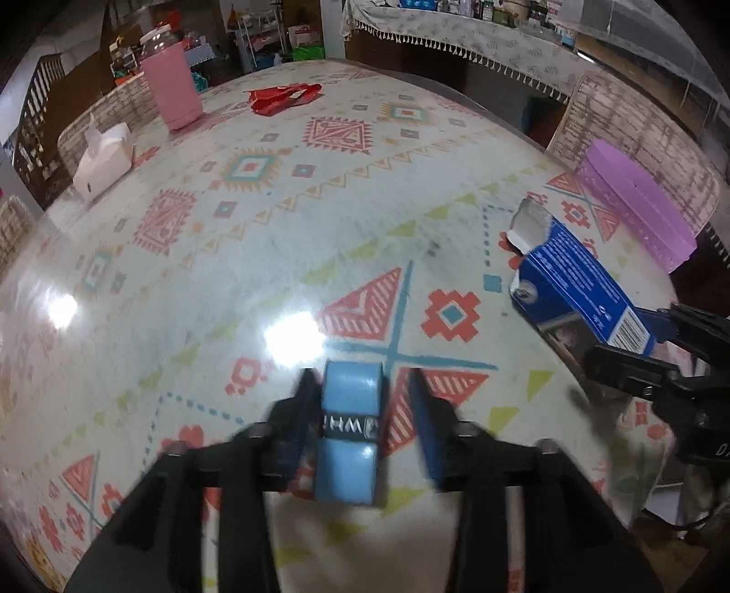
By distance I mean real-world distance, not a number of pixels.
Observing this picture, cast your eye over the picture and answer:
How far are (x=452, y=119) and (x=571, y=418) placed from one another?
310mm

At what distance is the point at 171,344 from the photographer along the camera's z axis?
141 mm

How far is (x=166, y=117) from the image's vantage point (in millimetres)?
275

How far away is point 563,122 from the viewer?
0.413 meters

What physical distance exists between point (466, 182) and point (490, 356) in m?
0.142

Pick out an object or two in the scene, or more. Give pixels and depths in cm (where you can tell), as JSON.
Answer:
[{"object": "pink bottle", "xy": [171, 87]}, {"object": "small light-blue roll", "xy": [350, 429], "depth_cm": 10.5}, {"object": "white tissue box", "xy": [103, 160]}, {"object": "crumpled red wrapper", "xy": [283, 97], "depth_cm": 28.1}]

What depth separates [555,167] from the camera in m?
0.221

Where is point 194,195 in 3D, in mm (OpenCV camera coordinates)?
(-154, -99, 208)

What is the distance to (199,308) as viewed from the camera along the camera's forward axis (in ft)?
0.499

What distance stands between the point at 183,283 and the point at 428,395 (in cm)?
16.6

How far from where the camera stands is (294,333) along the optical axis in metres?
0.143

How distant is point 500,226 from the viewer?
176 mm

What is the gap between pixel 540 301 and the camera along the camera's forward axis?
0.126 m

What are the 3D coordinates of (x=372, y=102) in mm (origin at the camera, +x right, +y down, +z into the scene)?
(11, -248, 282)

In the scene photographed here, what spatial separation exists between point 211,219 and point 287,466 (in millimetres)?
193

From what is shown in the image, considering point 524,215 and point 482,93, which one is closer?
point 524,215

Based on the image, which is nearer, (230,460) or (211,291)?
(230,460)

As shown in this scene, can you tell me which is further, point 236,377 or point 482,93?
point 482,93
